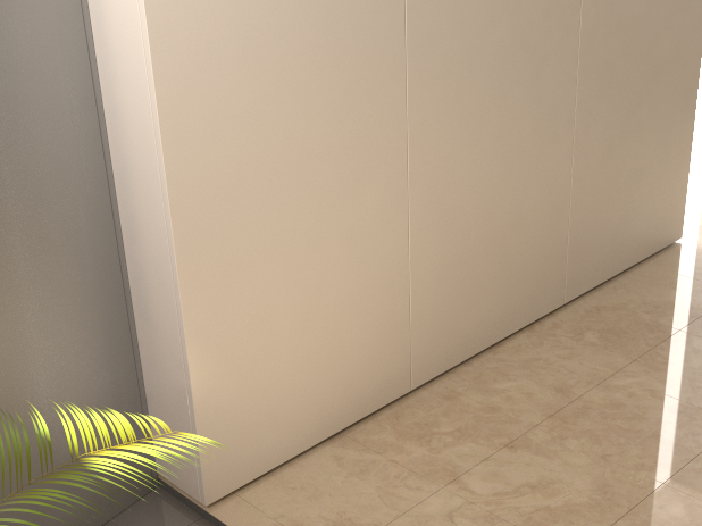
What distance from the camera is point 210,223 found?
93.3 inches

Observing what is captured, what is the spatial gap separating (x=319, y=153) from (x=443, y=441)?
2.98ft

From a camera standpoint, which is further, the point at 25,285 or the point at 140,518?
the point at 140,518

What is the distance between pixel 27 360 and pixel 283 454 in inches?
31.4

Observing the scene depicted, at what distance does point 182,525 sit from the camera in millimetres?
2601

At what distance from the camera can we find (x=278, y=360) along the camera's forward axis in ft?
8.71

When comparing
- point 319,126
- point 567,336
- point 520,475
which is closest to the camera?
point 319,126

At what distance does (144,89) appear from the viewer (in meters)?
2.19

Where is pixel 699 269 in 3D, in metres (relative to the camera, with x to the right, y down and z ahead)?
(1.30, 0.03, 3.88)

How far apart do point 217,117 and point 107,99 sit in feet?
0.86

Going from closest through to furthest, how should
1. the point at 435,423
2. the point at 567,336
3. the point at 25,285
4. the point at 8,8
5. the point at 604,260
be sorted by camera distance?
the point at 8,8 < the point at 25,285 < the point at 435,423 < the point at 567,336 < the point at 604,260

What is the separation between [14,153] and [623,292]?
2.35 m

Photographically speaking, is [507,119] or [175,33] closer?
[175,33]

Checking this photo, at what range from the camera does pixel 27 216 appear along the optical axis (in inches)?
87.1

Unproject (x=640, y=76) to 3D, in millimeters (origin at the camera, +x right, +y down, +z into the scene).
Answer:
(988, -637, 3574)

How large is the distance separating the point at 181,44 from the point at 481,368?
5.09 ft

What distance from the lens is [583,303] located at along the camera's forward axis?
144 inches

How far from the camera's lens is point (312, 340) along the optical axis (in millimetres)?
2730

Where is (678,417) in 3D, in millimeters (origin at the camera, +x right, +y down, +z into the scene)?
(936, 444, 2950)

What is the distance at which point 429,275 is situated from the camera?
302 cm

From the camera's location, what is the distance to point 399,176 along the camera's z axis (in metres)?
2.81

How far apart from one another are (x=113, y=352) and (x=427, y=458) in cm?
92

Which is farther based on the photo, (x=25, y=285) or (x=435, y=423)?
(x=435, y=423)
